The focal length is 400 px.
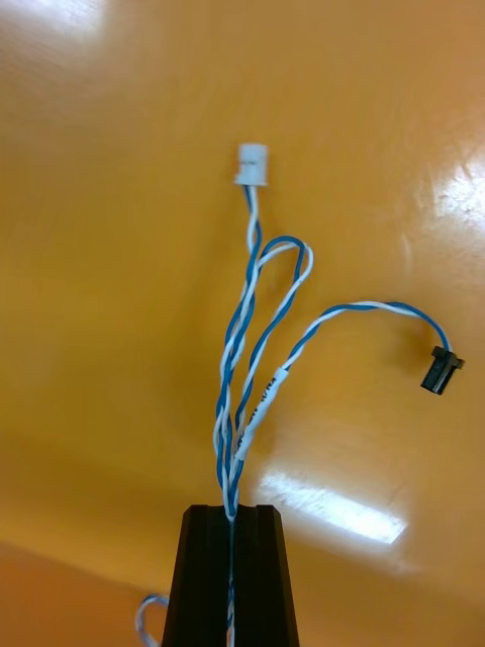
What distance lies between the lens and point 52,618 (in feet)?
0.476

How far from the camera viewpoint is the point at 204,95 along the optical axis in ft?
0.284

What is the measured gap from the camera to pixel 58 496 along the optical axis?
0.430 feet

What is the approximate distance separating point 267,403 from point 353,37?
8.8 cm

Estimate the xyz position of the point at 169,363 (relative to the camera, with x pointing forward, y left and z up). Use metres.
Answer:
(0.110, 0.018, -0.011)

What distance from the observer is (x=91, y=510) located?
13.2 cm

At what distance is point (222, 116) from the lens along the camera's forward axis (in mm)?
88

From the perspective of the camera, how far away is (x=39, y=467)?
12.7 centimetres

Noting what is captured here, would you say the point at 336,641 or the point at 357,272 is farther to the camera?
the point at 336,641

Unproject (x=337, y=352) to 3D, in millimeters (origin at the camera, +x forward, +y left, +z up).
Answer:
(105, -27, -8)

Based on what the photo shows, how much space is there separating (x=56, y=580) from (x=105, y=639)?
0.031 m

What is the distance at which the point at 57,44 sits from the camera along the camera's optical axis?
8.5 cm

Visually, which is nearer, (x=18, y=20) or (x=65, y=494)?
(x=18, y=20)

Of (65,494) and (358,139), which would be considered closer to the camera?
(358,139)

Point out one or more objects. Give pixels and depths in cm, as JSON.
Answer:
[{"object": "white tag", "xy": [265, 394], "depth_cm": 11.0}]

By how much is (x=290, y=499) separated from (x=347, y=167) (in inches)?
3.82

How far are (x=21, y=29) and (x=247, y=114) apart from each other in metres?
0.051

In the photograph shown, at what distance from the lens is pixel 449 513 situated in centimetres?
12.2
